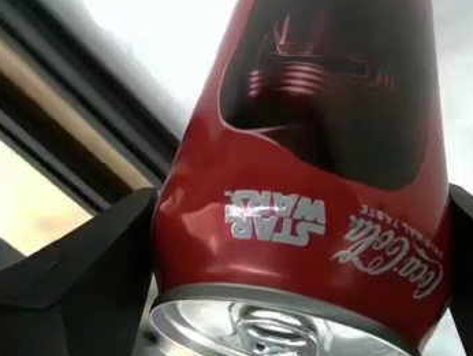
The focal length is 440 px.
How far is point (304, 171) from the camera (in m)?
0.079
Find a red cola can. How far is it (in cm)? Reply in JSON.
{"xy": [301, 233], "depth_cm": 7.4}
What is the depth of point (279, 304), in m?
0.071
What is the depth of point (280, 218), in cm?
7.5
